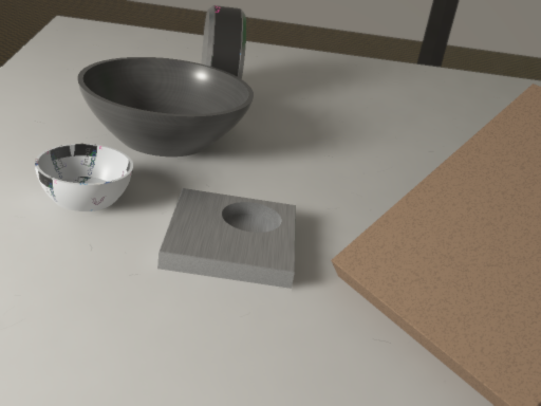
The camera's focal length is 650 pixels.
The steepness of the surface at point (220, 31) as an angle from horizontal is 49 deg.
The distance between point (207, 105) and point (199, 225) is 194mm.
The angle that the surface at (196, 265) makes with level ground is 90 deg.
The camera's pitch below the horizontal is 28 deg.
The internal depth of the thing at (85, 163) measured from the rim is 21mm.
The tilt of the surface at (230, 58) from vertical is 8 deg.
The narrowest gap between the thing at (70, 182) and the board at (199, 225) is 34mm.
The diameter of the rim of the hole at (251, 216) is 39mm.
